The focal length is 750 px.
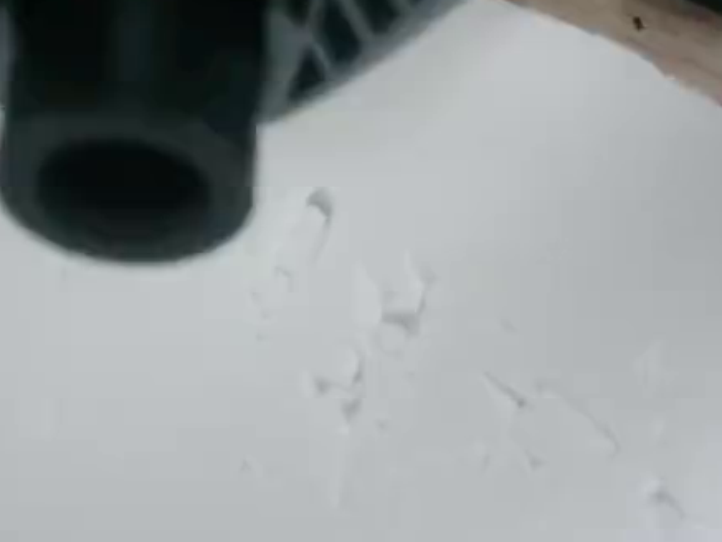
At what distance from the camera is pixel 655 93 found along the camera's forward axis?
0.205 m

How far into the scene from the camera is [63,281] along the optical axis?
8.17 inches

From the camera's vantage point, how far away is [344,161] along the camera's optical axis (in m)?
0.203

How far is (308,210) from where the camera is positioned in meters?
0.207

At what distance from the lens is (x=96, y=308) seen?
211 mm

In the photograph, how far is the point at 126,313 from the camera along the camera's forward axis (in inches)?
8.38

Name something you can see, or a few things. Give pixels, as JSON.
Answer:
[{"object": "black sleeve", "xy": [129, 159]}]

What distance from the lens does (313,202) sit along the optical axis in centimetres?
20.6

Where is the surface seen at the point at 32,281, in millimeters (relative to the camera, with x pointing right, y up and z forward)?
(-93, -3, 207)

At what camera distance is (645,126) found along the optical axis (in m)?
0.207
